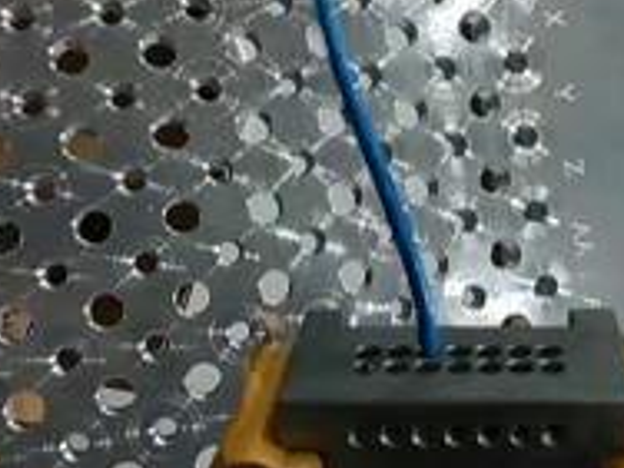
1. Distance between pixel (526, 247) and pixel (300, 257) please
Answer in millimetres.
60mm
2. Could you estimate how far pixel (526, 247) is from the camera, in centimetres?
25.8cm
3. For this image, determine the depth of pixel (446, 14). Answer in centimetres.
25.7cm
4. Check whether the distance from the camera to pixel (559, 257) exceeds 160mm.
yes
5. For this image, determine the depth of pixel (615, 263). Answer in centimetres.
26.1cm
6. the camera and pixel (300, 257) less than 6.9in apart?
no
